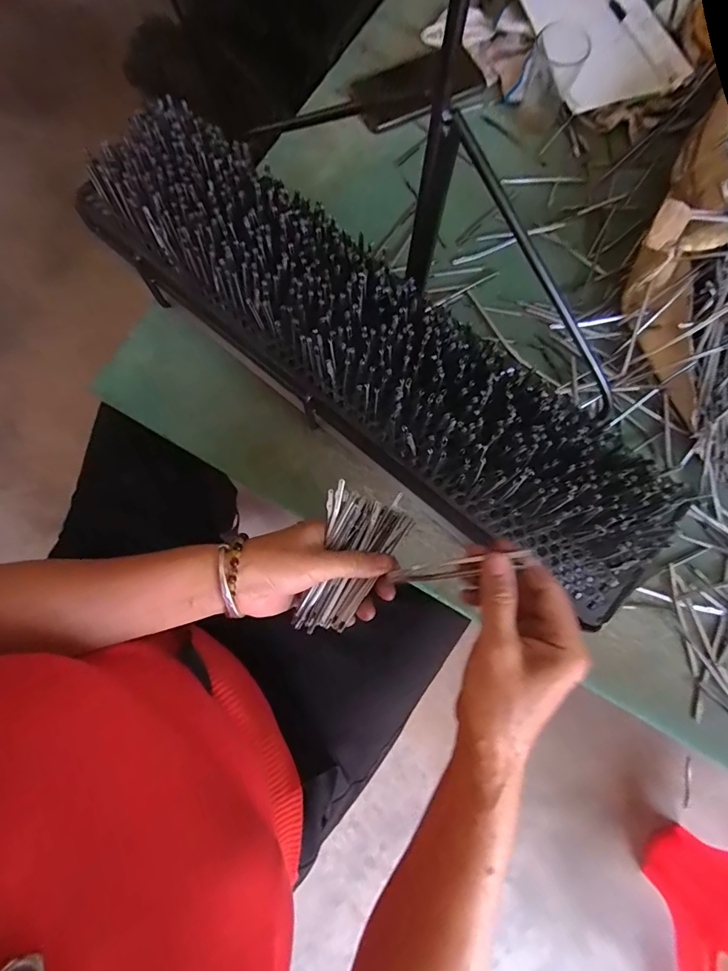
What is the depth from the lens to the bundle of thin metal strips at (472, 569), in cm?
30.4
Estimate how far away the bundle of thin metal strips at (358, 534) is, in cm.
33.8
